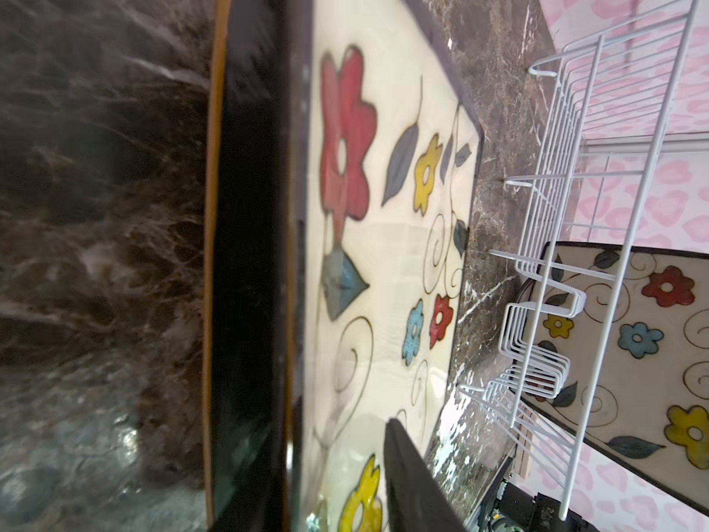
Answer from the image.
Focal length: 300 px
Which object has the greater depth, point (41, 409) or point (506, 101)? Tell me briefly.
Point (506, 101) is farther.
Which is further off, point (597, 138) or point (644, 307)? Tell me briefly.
Point (597, 138) is farther.
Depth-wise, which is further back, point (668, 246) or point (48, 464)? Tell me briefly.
My answer is point (668, 246).
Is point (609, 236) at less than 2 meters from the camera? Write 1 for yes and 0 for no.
1
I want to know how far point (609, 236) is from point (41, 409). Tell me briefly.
Somewhere around 1.059 meters.
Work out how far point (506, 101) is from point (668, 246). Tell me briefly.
About 0.744 meters, straight-line.
